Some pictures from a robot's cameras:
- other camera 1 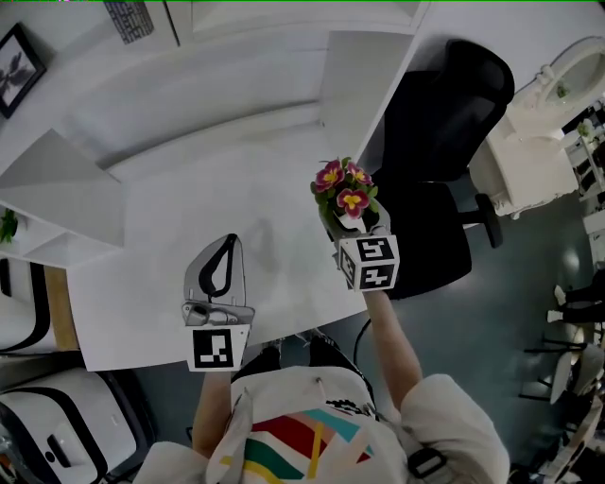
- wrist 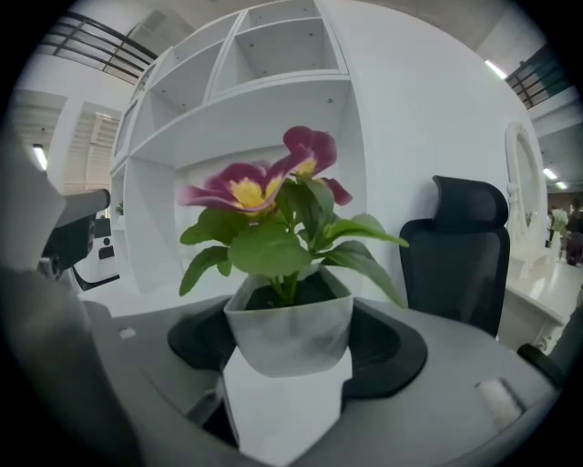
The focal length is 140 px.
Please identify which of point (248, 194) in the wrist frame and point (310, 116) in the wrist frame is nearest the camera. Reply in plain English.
Should be point (248, 194) in the wrist frame.

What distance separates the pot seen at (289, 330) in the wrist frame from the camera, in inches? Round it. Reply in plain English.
Maybe 2 inches.

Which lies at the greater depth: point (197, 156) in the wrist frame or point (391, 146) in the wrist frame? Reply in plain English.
Farther: point (197, 156) in the wrist frame

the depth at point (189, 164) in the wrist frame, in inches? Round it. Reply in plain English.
About 19 inches from the camera.

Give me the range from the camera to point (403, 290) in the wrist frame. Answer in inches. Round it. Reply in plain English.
Depth: 16 inches.

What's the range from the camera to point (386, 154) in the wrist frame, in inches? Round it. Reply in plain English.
14 inches, roughly.

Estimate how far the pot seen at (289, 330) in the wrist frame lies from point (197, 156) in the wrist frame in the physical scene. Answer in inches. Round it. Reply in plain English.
They're about 24 inches apart.

